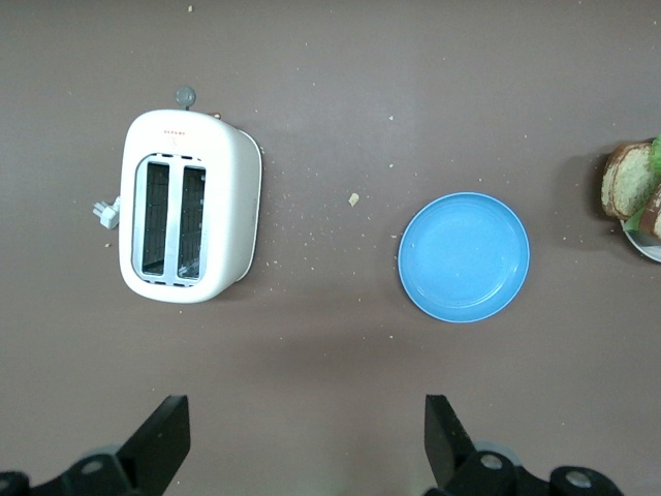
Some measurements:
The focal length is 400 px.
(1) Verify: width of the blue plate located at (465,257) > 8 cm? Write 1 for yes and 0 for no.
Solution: 1
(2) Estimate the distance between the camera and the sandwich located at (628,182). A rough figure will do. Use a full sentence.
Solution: The depth of the sandwich located at (628,182) is 55 cm.
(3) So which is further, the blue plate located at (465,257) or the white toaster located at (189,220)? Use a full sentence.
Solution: Between the blue plate located at (465,257) and the white toaster located at (189,220), the more distant from the lens is the blue plate.
